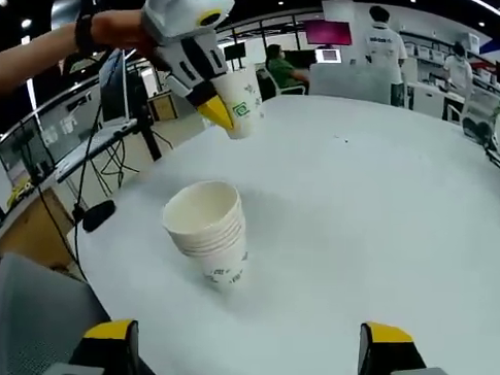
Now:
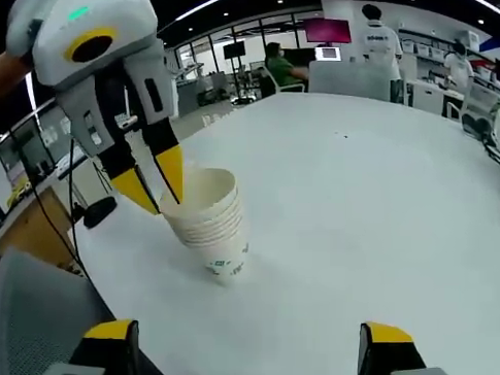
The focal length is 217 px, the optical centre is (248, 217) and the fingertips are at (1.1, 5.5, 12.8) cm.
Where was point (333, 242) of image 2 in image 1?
[333, 249]
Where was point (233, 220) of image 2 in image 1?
[232, 229]
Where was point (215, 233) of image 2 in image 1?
[215, 242]
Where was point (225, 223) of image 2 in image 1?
[224, 232]
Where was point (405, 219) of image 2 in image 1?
[406, 226]
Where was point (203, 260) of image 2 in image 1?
[202, 268]
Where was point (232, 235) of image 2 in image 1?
[231, 244]
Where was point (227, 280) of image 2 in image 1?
[226, 288]
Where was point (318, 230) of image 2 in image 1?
[318, 236]
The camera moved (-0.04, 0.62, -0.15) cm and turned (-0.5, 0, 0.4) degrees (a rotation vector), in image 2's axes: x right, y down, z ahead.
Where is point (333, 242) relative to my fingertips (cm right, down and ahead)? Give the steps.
In image 1: (333, 249)
Lens distortion: small
Corrected for the turn = (333, 249) rotated by (0.5, 0, -0.4) degrees = (333, 246)
Parallax in y = 246 - 242 = 4 px, too small to triangulate
Depth: about 26.8 cm
Right of the camera: about 11.1 cm
Down from the camera: about 3.3 cm
Offset = (right, down, depth) - fingertips = (11.1, 3.3, 26.8) - (1.1, 5.5, 12.8) = (10.0, -2.2, 14.0) cm
Between the fingers? no
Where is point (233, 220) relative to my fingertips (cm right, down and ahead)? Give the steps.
In image 1: (232, 229)
Lens distortion: small
Corrected for the turn = (232, 229) rotated by (0.5, 0, -0.4) degrees = (232, 227)
Parallax in y = 227 - 220 = 7 px, too small to triangulate
Depth: about 18.8 cm
Right of the camera = (x - centre x) * depth / focal length = (233 - 248) * 18.8 / 217 = -1.3 cm
Down from the camera = (y - centre y) * depth / focal length = (220 - 217) * 18.8 / 217 = 0.3 cm
Offset = (right, down, depth) - fingertips = (-1.3, 0.3, 18.8) - (1.1, 5.5, 12.8) = (-2.4, -5.2, 6.0) cm
Between the fingers? no
